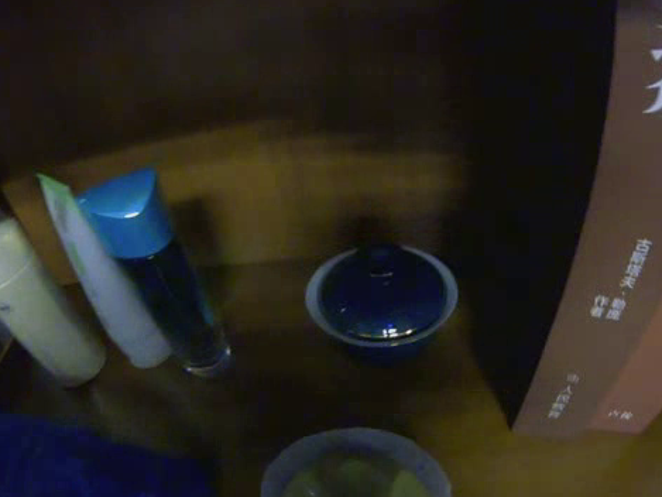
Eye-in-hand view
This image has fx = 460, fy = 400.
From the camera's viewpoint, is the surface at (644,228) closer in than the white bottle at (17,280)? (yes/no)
yes

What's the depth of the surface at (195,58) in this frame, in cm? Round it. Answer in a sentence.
In camera coordinates, the surface at (195,58) has a depth of 24 cm.

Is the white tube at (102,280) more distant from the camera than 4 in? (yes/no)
yes

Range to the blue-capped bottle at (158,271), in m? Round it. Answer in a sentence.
Relative to the camera, the blue-capped bottle at (158,271) sits at a depth of 0.20 m.

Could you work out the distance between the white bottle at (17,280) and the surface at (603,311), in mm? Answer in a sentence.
Going straight from the white bottle at (17,280) to the surface at (603,311) covers 275 mm.

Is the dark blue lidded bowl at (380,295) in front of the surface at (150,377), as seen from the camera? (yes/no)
yes

